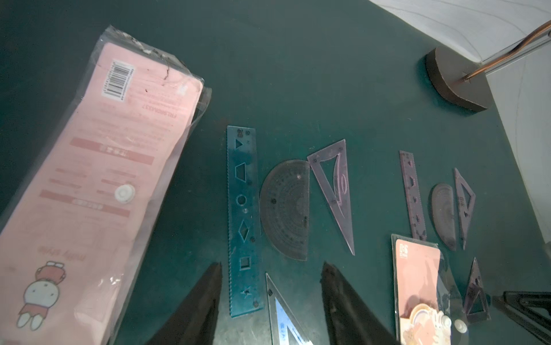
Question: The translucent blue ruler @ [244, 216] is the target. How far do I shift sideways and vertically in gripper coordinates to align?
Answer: 1.1 inches left / 1.2 inches down.

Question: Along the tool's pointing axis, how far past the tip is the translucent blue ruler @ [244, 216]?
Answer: 3.1 inches.

